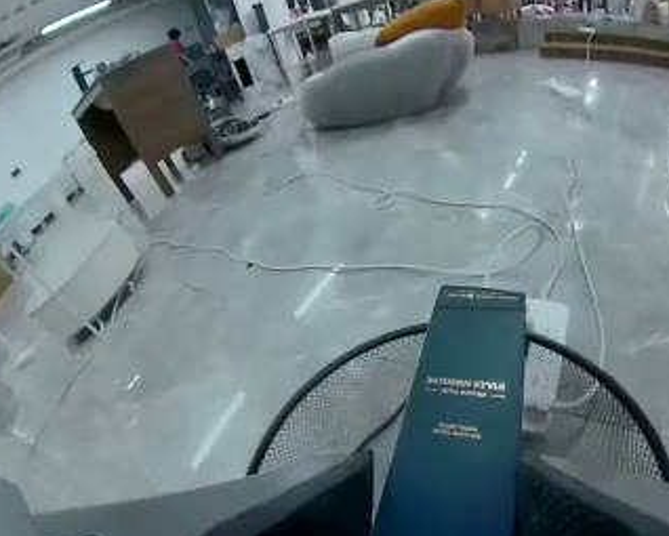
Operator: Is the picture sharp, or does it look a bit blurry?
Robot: It looks a bit soft and blurry, especially toward the background.
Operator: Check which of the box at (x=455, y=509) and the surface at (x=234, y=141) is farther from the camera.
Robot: the surface at (x=234, y=141)
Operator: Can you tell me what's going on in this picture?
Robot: A gripper is at a dark teal box with gold lettering over a round black mesh object, in a large room with a shiny grey floor, trailing white cables and assorted furniture.
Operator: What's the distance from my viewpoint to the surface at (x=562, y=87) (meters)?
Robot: 1.26 m
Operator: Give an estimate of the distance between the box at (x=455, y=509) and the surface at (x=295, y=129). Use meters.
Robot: 2.06 m
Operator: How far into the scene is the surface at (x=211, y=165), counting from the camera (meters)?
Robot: 2.00 m
